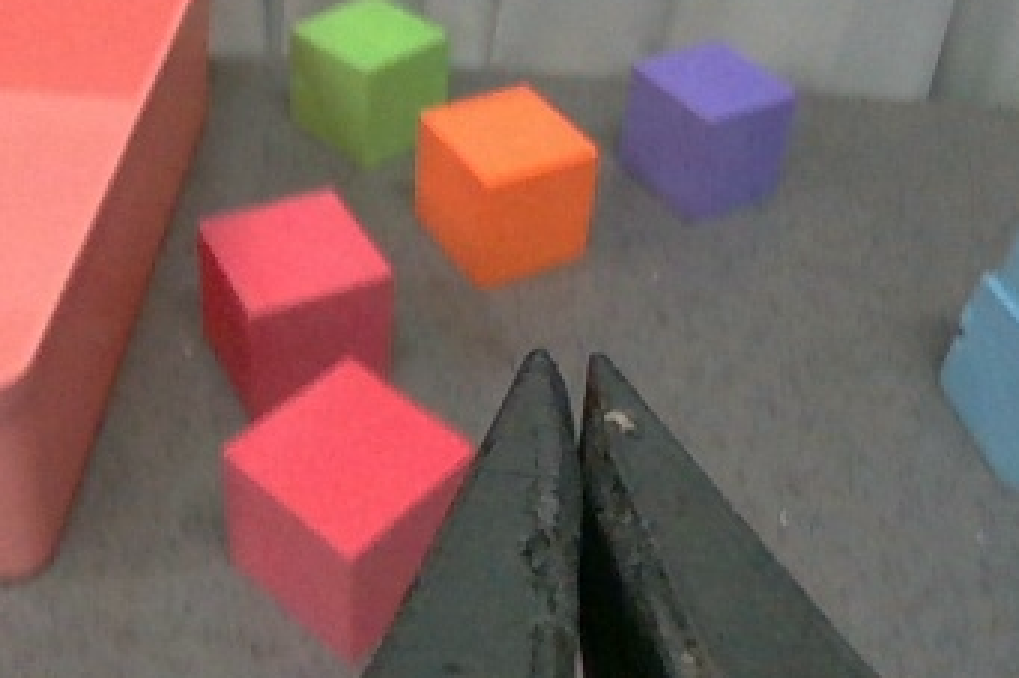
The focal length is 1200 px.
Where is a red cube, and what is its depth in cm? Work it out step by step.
Position in the image: (345, 500)
Edges: (267, 593), (406, 395)
Size in pixels = sqrt((406 - 267)^2 + (593 - 395)^2) = 242 px
Real size ≈ 8.0 cm
Depth = focal length * real size / size in pixels = 1200 * 8.0 / 242 = 39.7 cm
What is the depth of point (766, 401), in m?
0.50
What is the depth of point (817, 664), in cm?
6.5
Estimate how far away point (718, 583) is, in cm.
7.1
